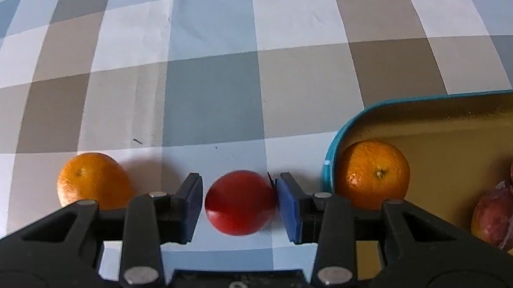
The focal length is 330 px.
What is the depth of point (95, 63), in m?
0.242
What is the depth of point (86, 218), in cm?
7.6
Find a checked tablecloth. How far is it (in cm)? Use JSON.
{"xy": [213, 9], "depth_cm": 25.0}
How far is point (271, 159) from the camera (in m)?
0.193
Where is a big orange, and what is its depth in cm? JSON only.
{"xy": [93, 180], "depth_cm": 16.2}
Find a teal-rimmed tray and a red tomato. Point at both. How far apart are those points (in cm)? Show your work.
Teal-rimmed tray: at (333, 146), depth ≈ 15.4 cm
Red tomato: at (241, 201), depth ≈ 13.8 cm
Offset across the image ≈ 4.9 cm
Depth offset = 15.4 − 13.8 = 1.6 cm
Total distance = √(offset across the image² + depth offset²) = √(4.9² + 1.6²) = 5.2 cm
